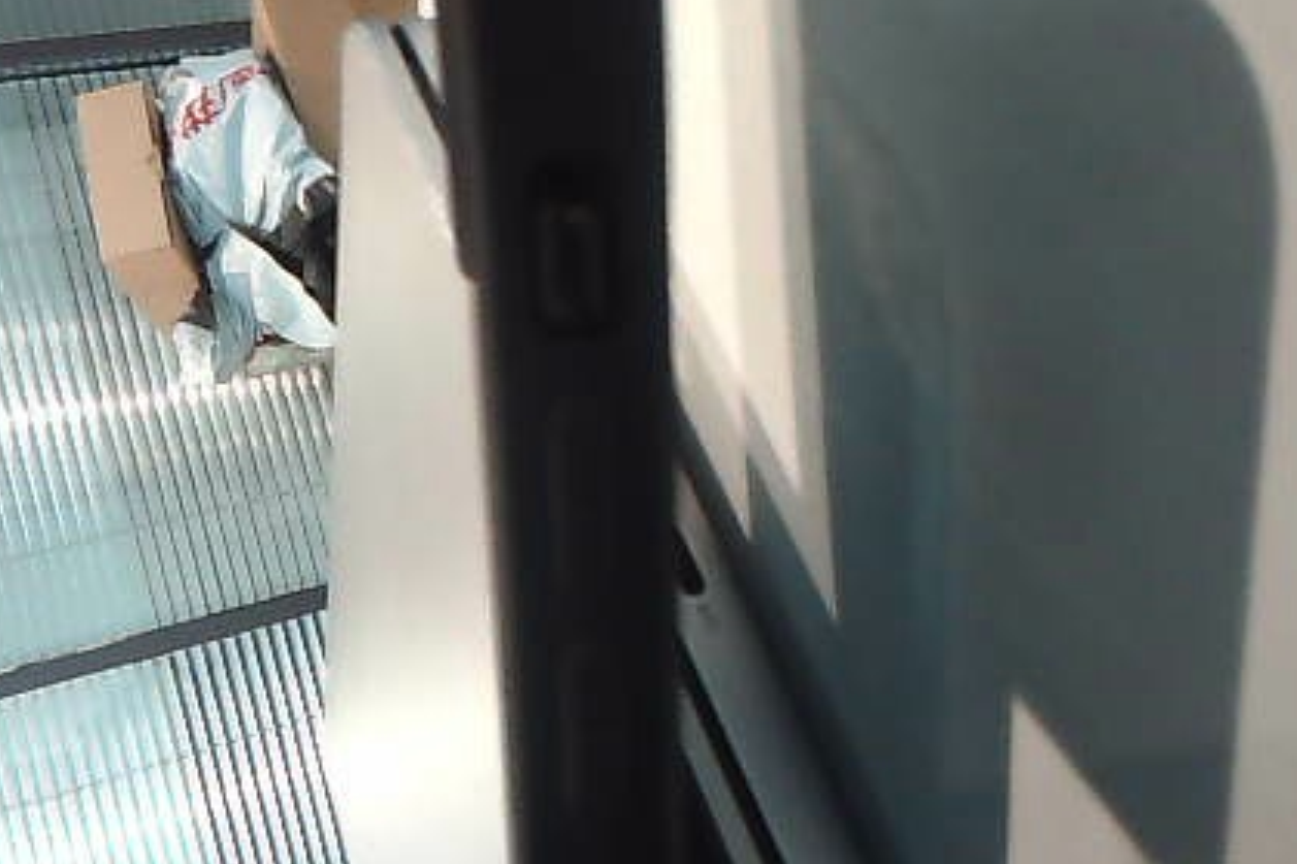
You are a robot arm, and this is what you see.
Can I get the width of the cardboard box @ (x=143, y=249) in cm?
10 centimetres
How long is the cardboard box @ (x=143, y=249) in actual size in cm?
37 centimetres
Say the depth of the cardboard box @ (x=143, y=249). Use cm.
190 centimetres
